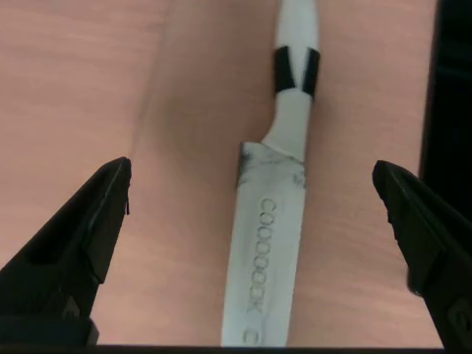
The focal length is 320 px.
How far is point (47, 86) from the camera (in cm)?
24.3
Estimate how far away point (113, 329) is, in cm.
21.1
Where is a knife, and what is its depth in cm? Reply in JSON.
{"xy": [271, 256], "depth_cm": 21.1}
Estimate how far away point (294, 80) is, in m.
0.228
